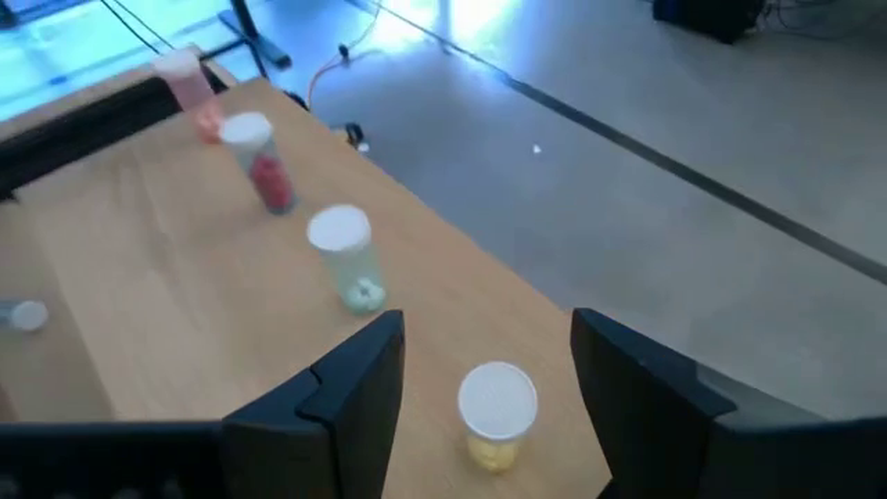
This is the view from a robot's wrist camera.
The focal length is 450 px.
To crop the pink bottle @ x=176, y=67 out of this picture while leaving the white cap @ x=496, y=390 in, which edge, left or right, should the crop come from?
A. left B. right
A
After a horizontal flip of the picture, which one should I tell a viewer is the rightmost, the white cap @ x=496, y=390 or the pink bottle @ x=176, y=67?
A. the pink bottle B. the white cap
A
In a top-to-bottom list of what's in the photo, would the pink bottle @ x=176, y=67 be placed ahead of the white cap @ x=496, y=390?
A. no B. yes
B
